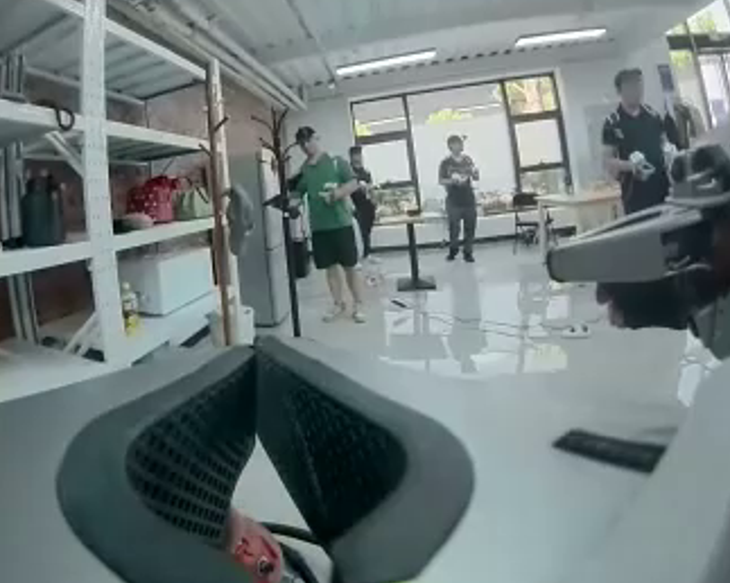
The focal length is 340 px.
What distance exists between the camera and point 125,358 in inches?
40.73

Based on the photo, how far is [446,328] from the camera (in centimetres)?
278.0

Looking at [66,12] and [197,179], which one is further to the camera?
[197,179]

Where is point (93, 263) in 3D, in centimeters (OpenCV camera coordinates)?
(-82.9, -3.8, 85.4)

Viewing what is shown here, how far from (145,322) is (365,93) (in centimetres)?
510.0

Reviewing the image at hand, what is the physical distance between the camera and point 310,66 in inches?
156.61

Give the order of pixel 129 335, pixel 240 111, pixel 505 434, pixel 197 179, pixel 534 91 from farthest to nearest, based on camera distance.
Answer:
pixel 534 91, pixel 240 111, pixel 197 179, pixel 505 434, pixel 129 335

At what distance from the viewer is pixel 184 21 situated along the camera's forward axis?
66.15 inches

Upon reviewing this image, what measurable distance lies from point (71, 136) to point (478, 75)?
19.095 ft

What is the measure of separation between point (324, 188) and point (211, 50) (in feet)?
5.11

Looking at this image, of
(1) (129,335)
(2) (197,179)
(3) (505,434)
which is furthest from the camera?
(2) (197,179)

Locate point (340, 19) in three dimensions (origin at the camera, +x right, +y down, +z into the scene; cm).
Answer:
(-7.5, -272.0, 279.5)

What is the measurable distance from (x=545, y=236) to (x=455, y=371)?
2803 mm

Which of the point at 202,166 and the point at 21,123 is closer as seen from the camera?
the point at 21,123

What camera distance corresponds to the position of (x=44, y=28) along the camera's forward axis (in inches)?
23.41

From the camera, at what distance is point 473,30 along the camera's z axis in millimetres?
3256

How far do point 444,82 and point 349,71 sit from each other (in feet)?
7.22

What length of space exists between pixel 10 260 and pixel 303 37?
146.87 inches

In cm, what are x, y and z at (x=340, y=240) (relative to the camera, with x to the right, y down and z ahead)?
(-19.2, -40.5, 280.3)

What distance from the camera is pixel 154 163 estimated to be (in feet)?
5.88

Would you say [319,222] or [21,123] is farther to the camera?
[319,222]

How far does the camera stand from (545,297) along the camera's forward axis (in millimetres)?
3153

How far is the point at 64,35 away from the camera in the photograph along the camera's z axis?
2.321ft
